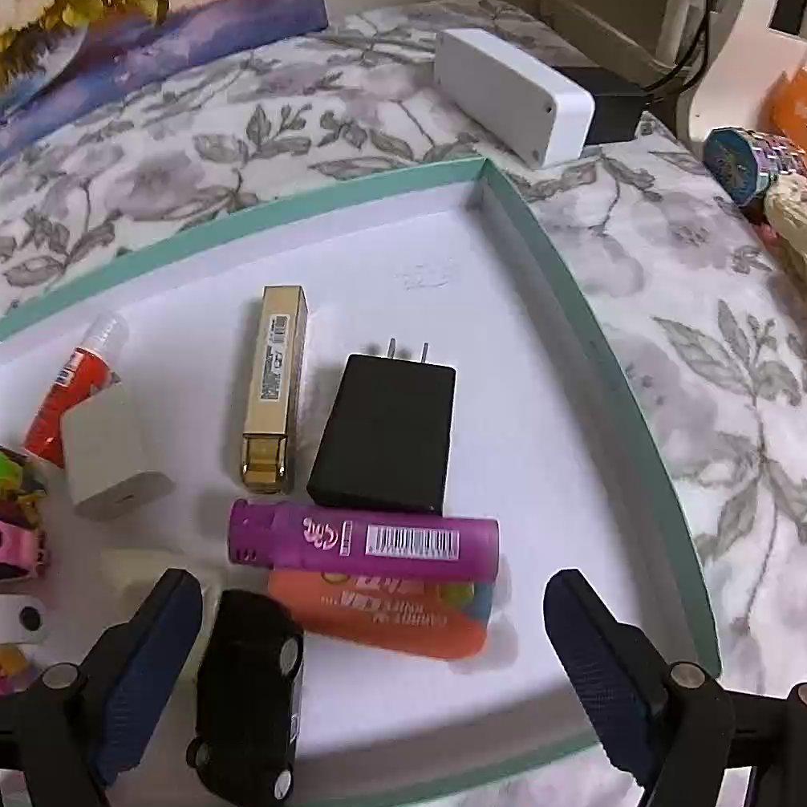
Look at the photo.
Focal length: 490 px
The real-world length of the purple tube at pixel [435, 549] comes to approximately 7.8 cm.
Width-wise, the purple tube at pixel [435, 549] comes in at 1.8 cm.
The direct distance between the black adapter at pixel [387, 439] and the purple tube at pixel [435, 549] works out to 3.7 cm.
